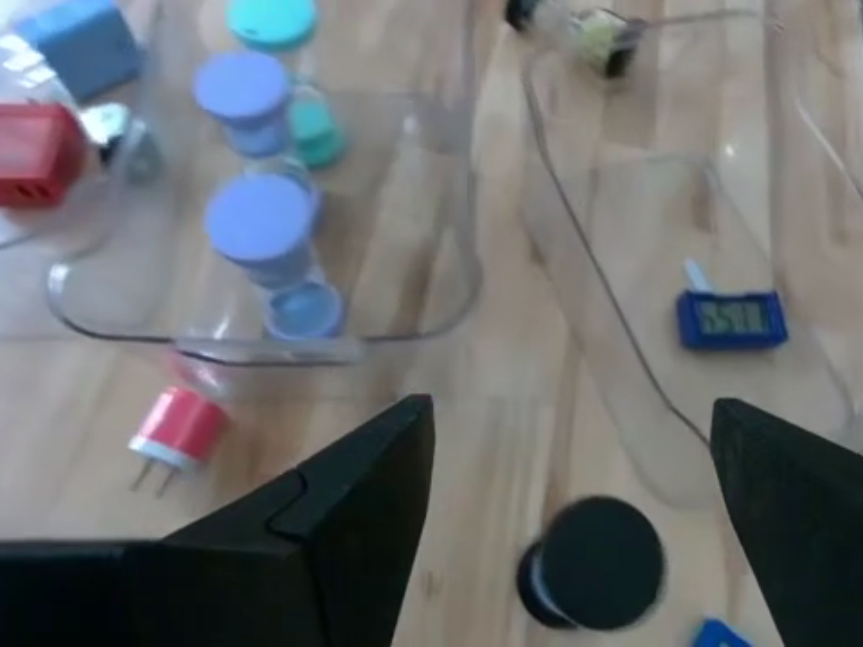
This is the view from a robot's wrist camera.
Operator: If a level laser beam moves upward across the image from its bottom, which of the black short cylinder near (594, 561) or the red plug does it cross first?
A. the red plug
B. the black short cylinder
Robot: B
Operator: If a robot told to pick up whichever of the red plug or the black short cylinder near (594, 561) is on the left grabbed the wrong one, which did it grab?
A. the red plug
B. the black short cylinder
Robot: B
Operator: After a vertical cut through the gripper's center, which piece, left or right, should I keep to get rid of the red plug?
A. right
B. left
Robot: A
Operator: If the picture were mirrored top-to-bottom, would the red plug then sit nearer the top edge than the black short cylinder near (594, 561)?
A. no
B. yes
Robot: A
